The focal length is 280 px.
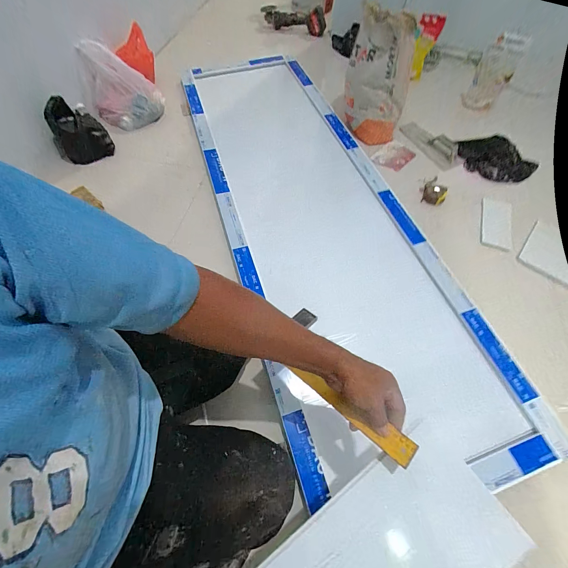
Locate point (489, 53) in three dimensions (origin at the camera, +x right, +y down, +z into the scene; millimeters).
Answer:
(810, -908, 1104)

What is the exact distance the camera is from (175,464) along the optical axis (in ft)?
1.377

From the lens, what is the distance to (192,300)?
1.051 ft

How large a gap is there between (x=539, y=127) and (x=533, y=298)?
2.603 ft

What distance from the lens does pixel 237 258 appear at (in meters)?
0.851

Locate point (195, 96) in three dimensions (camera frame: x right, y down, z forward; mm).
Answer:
(-380, -801, 1194)

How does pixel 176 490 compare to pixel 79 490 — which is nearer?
pixel 79 490

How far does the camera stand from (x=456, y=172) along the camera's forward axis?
3.412ft

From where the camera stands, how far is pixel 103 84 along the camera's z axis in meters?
1.100

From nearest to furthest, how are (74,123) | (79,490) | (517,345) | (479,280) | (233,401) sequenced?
1. (79,490)
2. (233,401)
3. (517,345)
4. (479,280)
5. (74,123)

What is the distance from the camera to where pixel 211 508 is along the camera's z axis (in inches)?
16.58

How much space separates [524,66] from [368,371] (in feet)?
4.642

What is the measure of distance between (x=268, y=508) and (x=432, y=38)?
1758 mm

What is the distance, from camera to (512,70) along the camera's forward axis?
3.550 ft

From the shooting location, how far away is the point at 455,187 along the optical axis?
3.256ft

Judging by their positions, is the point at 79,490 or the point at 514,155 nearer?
the point at 79,490

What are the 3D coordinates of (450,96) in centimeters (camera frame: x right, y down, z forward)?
(72.9, -82.1, 122.4)

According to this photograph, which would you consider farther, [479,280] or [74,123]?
[74,123]

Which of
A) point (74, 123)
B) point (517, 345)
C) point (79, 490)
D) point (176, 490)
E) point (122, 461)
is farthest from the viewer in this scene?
point (74, 123)

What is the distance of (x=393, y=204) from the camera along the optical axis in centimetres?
94.5

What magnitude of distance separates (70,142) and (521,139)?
175.4cm

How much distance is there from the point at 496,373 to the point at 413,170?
2.426 ft

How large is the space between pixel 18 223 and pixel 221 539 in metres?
0.489
